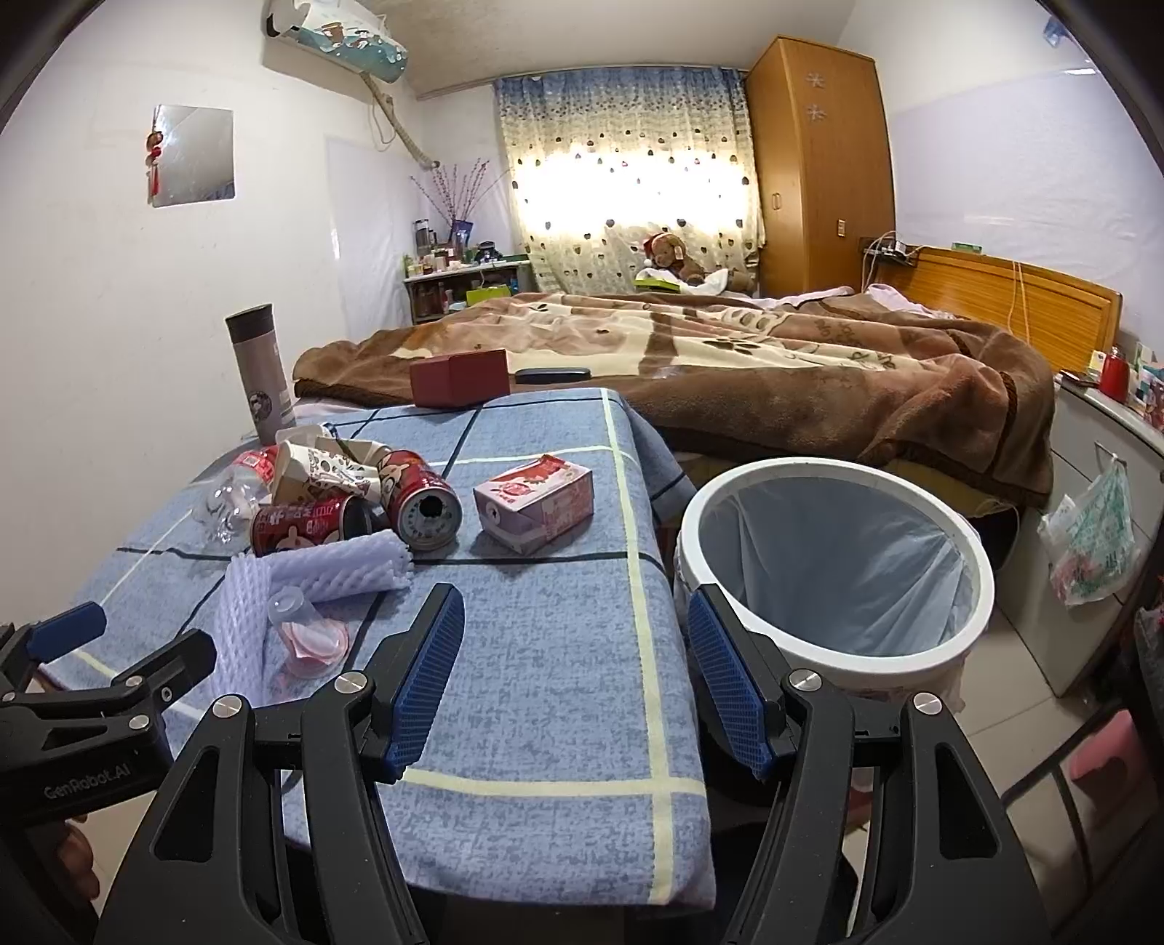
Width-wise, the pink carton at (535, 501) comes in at 8.4 cm.
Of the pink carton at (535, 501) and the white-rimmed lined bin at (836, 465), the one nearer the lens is the pink carton.
